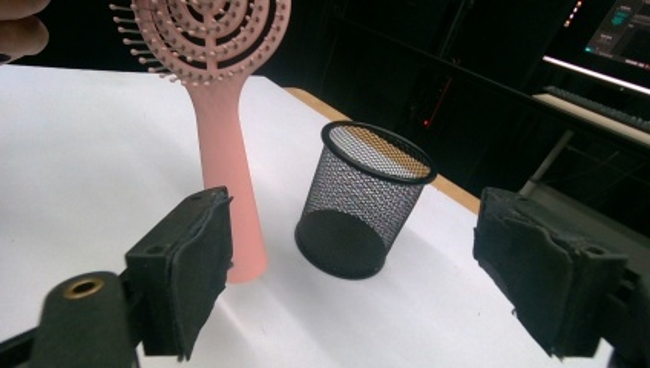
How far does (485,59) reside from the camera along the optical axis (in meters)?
1.452

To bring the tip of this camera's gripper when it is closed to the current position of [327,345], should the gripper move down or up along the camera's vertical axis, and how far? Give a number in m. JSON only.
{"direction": "down", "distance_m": 0.095}

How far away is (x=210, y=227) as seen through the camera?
0.257 feet

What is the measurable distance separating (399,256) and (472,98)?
155.7 cm

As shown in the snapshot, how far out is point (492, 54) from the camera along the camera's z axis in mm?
1422

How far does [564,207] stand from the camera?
4.667 ft

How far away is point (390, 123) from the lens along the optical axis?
5.552ft

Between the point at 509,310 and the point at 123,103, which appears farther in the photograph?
the point at 123,103

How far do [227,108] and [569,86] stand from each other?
1581 mm

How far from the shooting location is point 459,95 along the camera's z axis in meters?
1.699

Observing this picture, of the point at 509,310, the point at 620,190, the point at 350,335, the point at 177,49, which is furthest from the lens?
the point at 620,190

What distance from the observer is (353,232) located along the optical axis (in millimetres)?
243

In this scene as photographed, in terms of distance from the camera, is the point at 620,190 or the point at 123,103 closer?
the point at 123,103

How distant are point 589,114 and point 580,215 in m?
0.503

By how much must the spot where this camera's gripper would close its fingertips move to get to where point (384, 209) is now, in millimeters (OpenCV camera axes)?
(33, 11, 120)

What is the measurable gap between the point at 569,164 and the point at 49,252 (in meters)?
1.714

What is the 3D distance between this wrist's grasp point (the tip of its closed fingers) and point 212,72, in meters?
0.090

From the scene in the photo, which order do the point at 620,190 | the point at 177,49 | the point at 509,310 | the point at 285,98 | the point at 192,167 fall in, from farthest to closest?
the point at 620,190 → the point at 285,98 → the point at 192,167 → the point at 509,310 → the point at 177,49

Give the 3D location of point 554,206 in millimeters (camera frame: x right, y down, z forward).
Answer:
(1003, 97, 1445)

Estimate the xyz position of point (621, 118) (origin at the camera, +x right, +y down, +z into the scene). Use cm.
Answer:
(102.8, -22.5, 114.5)

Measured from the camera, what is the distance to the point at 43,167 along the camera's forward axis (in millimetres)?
266

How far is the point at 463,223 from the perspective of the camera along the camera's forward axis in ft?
1.292

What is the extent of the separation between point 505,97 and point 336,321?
101.3 cm

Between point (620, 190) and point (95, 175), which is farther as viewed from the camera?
point (620, 190)

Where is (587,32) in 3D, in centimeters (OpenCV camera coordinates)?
(98.6, -56.5, 123.8)

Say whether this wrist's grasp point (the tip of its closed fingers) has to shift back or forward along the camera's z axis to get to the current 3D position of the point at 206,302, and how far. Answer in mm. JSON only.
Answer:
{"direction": "back", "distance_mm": 36}

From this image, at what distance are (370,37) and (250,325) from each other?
1.336 meters
